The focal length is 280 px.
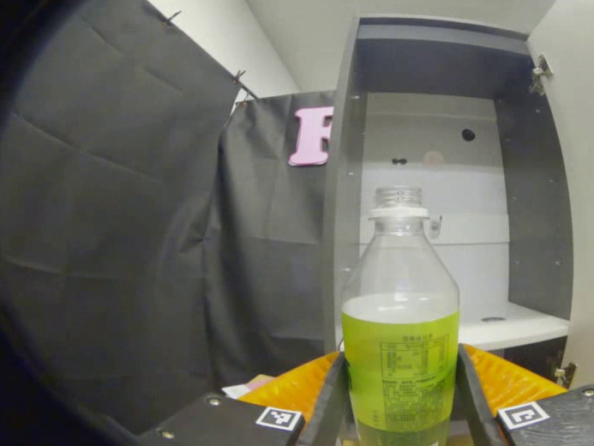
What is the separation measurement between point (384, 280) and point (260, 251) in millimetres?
960

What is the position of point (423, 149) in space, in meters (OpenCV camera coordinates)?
(0.316, -0.216, 0.622)

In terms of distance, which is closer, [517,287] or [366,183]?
[517,287]

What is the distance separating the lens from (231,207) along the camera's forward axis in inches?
44.59

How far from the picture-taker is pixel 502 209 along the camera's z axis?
0.533 metres

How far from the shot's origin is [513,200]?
493 millimetres

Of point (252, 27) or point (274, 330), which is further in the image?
point (252, 27)

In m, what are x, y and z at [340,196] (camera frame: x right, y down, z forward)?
(0.062, -0.042, 0.386)

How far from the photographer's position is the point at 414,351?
0.101m

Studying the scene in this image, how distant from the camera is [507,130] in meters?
0.503

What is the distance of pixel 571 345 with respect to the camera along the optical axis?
213mm

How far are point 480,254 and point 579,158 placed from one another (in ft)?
1.218

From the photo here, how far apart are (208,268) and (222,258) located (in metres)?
0.077

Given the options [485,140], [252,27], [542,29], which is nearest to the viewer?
[542,29]

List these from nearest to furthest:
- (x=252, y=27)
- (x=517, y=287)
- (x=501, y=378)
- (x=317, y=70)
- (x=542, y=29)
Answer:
(x=501, y=378) < (x=542, y=29) < (x=517, y=287) < (x=252, y=27) < (x=317, y=70)

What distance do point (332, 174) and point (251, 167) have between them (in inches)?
35.19

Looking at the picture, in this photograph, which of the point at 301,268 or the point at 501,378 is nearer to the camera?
the point at 501,378

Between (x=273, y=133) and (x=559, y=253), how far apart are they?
4.031 ft

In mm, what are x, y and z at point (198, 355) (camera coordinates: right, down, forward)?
(-441, 572, 921)

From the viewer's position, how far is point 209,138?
120.3 cm

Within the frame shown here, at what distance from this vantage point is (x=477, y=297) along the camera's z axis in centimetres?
52.7

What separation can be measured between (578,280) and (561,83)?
38.1 cm

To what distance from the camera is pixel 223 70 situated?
1.238 m
